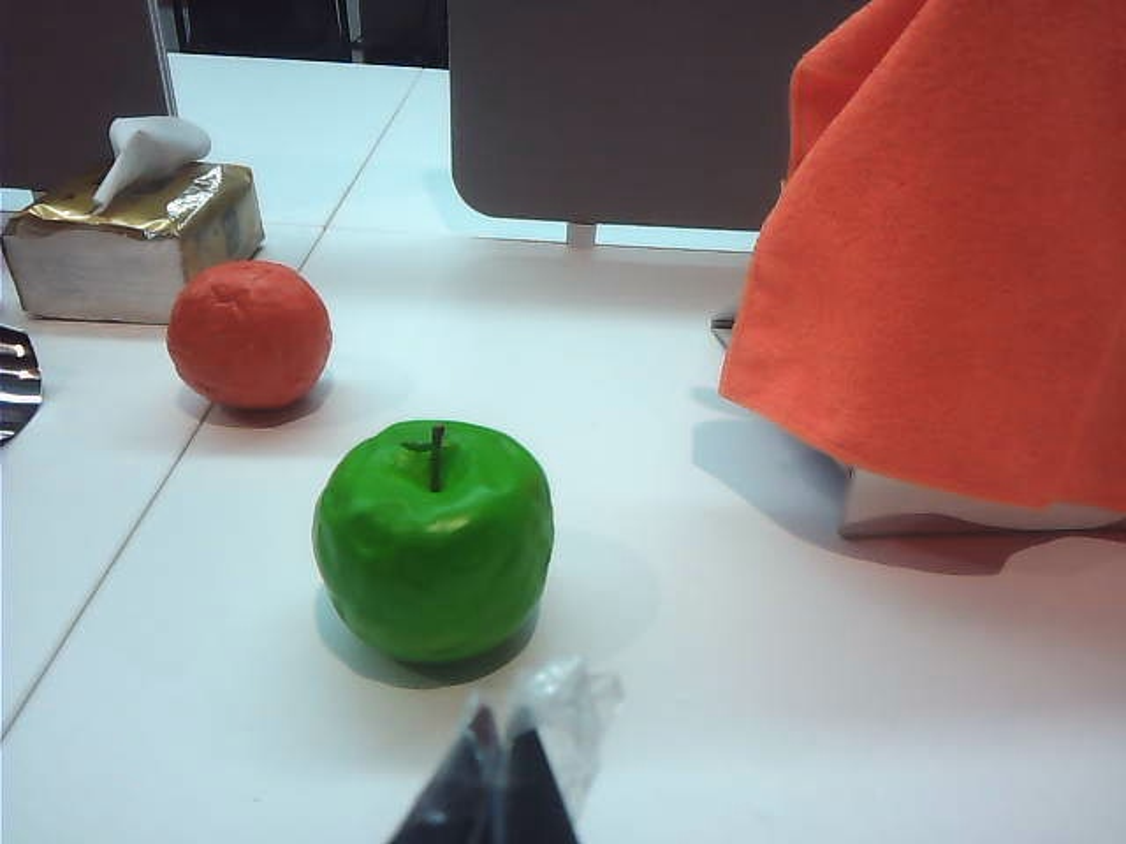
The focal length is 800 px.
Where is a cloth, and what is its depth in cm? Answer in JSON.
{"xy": [933, 320], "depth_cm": 29.1}
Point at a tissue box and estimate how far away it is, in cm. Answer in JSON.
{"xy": [115, 264], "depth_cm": 45.4}
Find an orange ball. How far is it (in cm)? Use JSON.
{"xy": [248, 326], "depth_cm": 36.3}
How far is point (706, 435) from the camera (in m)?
0.42
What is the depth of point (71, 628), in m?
0.28
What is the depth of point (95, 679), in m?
0.26
